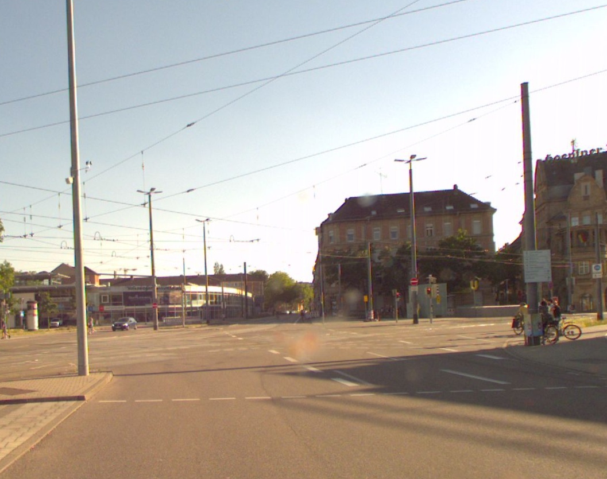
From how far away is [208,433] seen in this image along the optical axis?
698cm

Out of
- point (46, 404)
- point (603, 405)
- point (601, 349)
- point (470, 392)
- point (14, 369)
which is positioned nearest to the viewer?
point (46, 404)

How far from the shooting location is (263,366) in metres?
16.7

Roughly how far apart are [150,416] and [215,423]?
1212 millimetres

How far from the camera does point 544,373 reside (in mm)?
15669

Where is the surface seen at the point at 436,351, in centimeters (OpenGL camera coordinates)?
(459, -415, -2192)

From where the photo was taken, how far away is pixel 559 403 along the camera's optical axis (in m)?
10.5

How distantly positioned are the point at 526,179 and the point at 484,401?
54.7 feet

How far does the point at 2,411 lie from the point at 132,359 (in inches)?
406

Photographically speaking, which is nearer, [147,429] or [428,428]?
[147,429]

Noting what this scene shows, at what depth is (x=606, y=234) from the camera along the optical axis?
92.2 m

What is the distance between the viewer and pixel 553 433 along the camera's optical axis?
7.73 meters

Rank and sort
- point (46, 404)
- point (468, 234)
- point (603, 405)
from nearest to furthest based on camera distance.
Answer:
1. point (46, 404)
2. point (603, 405)
3. point (468, 234)

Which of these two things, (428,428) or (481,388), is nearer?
(428,428)

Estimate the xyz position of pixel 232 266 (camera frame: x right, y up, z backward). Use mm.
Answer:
(-6546, -2291, -49331)

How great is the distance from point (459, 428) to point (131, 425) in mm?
4414

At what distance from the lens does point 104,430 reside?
6.86 meters

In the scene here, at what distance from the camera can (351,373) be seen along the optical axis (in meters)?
15.1

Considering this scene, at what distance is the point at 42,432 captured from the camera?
6.61 m

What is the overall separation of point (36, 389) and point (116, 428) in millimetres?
4054

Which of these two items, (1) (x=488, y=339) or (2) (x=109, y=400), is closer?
(2) (x=109, y=400)

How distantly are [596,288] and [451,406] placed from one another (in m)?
89.8

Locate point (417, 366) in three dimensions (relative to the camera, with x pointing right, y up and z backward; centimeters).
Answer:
(306, -362, -1688)
